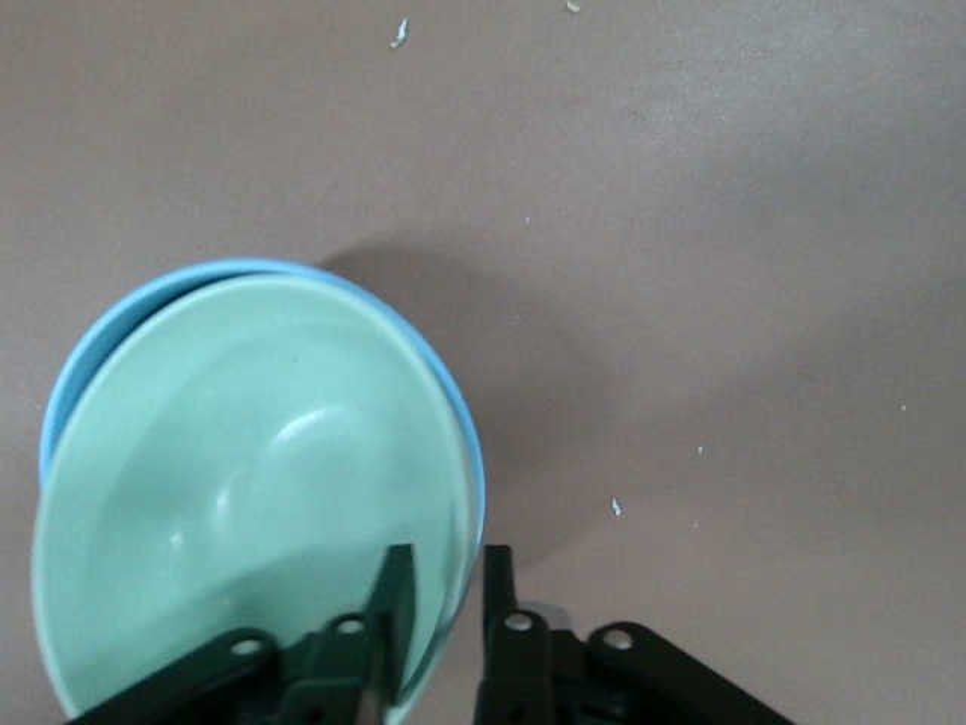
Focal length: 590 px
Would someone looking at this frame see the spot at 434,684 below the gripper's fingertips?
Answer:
Yes.
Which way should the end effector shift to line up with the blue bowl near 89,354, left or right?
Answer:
Left, that's it.
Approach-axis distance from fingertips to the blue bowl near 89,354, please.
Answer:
Around 10mm forward.
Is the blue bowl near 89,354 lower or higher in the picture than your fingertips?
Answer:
In the picture, the blue bowl near 89,354 appears higher than the fingertips.
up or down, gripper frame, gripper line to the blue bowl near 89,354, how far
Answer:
Offset is 62mm up.
